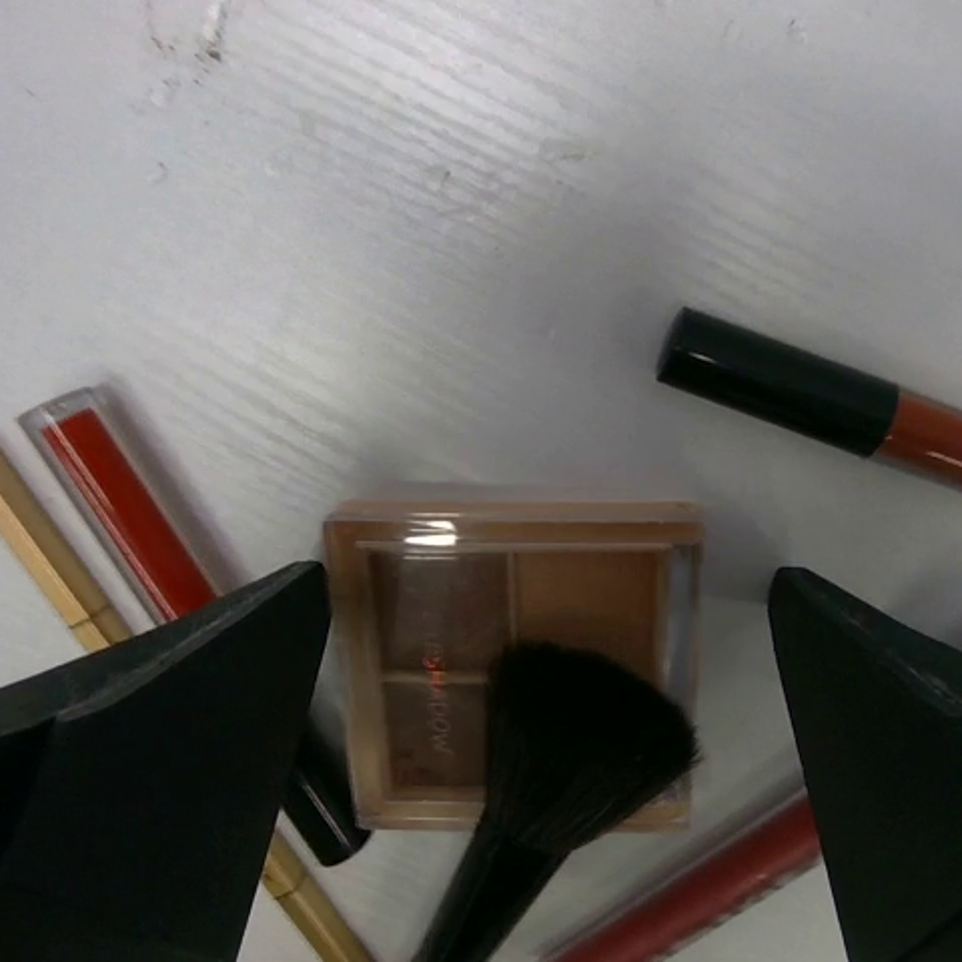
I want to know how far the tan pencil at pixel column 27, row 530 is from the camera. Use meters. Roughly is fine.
0.14 meters

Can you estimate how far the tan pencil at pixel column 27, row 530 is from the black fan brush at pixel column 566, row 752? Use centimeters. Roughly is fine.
11 centimeters

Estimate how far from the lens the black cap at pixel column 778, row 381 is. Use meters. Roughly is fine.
0.13 meters

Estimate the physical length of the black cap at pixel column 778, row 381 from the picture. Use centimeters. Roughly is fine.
4 centimeters

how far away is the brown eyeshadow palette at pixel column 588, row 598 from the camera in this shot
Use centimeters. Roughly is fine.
14 centimeters

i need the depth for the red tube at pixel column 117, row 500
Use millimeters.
137 millimeters

